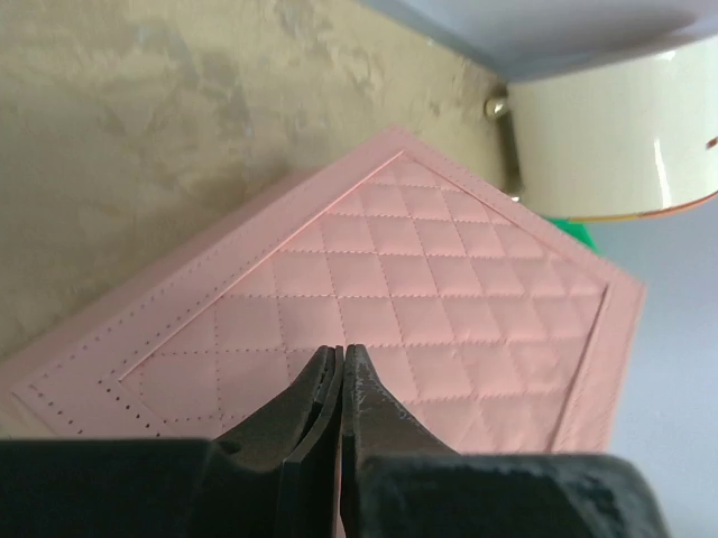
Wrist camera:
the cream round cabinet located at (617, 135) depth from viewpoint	513 mm.
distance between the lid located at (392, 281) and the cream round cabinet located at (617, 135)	407 mm.
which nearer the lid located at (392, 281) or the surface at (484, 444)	The surface at (484, 444).
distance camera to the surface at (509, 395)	224 mm.
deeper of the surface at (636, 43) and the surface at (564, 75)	The surface at (636, 43).
